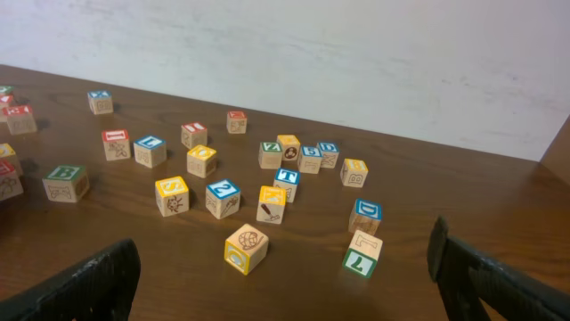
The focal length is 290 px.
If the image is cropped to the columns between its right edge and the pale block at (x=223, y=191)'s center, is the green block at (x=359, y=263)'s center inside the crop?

yes

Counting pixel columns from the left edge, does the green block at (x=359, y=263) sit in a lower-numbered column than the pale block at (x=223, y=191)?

no

